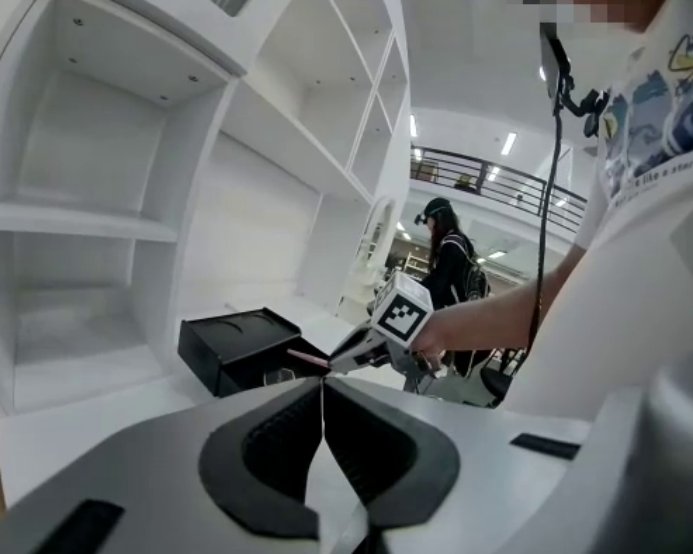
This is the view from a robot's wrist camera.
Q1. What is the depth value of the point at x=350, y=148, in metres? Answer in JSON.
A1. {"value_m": 0.569}

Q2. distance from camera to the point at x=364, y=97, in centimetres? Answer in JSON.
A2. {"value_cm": 54.3}

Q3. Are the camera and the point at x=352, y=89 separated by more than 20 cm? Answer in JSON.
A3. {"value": true}

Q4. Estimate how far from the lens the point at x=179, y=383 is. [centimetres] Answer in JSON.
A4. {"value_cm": 28.1}

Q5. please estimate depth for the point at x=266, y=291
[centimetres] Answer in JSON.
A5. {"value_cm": 80.6}

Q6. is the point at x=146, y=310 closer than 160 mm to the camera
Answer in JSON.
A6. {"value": false}

